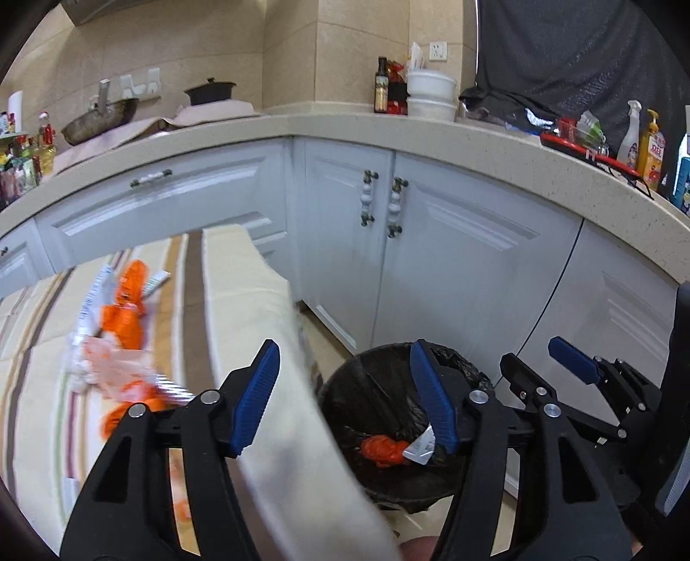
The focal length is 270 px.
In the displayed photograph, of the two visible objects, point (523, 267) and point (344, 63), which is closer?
point (523, 267)

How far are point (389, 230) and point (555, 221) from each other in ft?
0.991

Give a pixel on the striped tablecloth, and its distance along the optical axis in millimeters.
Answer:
(248, 316), 238 millimeters

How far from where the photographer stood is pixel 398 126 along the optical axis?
0.379 meters

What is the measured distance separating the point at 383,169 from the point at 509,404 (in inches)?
20.26

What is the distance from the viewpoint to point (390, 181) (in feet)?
1.558

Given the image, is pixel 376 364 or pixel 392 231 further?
pixel 392 231

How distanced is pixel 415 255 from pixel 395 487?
0.407m

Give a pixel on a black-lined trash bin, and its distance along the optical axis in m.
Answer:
[345, 388], 0.394 m

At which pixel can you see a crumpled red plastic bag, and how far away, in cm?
(383, 449), 35.5 cm

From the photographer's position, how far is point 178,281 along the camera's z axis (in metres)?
0.280

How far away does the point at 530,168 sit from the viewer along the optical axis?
0.242 metres

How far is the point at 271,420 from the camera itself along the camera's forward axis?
6.15 inches

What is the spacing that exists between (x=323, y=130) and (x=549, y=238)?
0.511 meters

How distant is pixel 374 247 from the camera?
57.8 cm

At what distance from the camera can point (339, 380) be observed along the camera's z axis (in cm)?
38.9

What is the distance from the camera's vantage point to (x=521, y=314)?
0.344 metres

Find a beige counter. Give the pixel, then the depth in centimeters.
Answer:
(474, 146), 29.2 centimeters

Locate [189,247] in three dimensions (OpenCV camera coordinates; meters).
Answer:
(-0.240, -0.049, 0.354)

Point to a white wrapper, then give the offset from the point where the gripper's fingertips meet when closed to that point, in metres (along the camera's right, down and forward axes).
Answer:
(420, 446), offset (0.117, 0.228, 0.215)

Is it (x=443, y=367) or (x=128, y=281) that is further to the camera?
(x=128, y=281)

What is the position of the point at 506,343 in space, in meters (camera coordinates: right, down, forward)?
(0.269, 0.108, 0.379)
